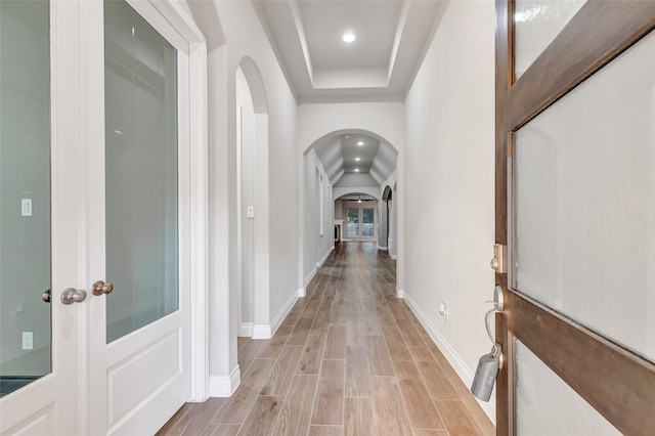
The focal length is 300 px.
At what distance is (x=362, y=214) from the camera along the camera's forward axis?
1883 centimetres

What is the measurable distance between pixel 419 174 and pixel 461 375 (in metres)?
2.08

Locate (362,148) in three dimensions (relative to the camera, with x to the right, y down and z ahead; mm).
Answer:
(984, -1924, 8352)

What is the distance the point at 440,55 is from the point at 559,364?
2661 millimetres

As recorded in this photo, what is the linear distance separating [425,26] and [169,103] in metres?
2.45

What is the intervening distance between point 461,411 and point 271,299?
185cm

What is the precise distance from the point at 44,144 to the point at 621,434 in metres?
1.67

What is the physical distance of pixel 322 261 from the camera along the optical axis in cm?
808

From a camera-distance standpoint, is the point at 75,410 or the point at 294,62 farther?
the point at 294,62

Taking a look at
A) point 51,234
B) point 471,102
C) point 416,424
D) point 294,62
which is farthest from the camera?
point 294,62

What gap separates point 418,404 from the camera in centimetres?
182

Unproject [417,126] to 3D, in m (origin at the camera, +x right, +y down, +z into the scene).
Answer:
(1.05, -1.07, 3.51)

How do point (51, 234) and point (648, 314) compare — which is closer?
point (648, 314)

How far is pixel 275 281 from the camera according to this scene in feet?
10.4

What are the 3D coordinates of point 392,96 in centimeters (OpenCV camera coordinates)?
(94, -175, 432)

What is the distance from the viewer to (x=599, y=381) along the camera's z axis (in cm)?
53

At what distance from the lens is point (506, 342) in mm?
899

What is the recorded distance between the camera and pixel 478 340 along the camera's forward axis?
1841 millimetres

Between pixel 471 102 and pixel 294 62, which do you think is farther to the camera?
pixel 294 62

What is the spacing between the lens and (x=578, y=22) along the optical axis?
1.91 feet

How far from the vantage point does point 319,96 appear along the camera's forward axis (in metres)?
4.35

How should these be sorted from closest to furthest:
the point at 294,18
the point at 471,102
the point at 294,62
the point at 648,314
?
the point at 648,314 < the point at 471,102 < the point at 294,18 < the point at 294,62

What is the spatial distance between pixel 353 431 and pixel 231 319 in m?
0.97
